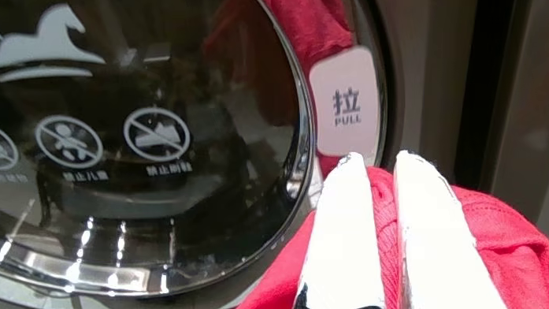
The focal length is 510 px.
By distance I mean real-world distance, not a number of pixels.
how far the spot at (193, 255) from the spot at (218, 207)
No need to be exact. 0.08 m.
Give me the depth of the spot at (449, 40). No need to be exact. 0.39 m.
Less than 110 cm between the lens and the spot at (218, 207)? Yes.
